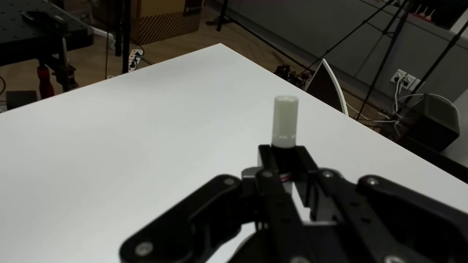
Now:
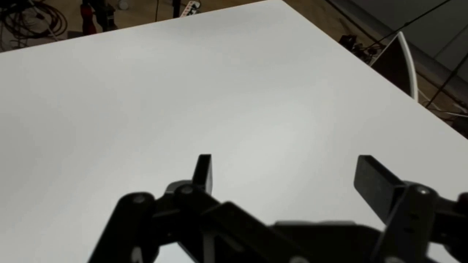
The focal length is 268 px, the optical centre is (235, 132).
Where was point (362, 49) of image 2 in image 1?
[296, 76]
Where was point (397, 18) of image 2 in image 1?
[319, 47]
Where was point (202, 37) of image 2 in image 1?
[161, 85]
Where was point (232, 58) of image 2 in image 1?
[191, 100]
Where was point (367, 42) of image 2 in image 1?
[299, 70]
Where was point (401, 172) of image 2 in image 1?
[344, 173]
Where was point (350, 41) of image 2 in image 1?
[285, 70]
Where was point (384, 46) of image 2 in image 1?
[313, 71]
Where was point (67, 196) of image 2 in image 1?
[66, 243]
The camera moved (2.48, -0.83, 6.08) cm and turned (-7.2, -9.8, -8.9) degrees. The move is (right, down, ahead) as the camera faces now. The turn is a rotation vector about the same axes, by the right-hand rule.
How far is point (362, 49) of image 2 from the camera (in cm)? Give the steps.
Same point in image 1: (296, 76)
Lens distortion: small
Corrected for the turn = (296, 76) rotated by (7.2, 9.8, 8.9) degrees = (361, 50)
Shift in x = 361 − 362 = -1 px, too small to triangulate
Estimated depth ≈ 211.8 cm
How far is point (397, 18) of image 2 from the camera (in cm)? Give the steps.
Same point in image 1: (319, 47)
Lens distortion: small
Corrected for the turn = (319, 47) rotated by (7.2, 9.8, 8.9) degrees = (395, 20)
Shift in x = 395 − 397 = -2 px, too small to triangulate
Estimated depth ≈ 228.6 cm
